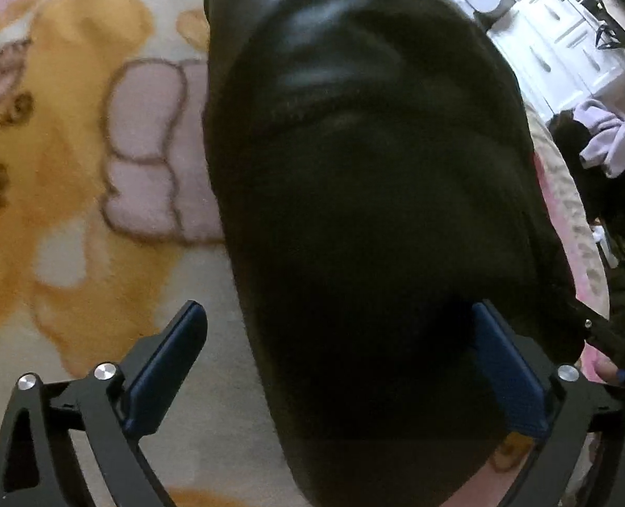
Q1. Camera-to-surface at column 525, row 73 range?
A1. 1026 mm or so.

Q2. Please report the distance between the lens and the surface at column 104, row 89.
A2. The camera is 150 mm from the surface at column 104, row 89.

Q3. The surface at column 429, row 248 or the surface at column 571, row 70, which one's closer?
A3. The surface at column 429, row 248 sits closer.

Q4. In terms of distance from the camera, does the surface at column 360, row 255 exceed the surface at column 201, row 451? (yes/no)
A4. No.

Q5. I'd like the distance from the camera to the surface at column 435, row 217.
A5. Approximately 105 mm.

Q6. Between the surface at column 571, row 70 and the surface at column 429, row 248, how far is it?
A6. Around 1448 mm, point to point.

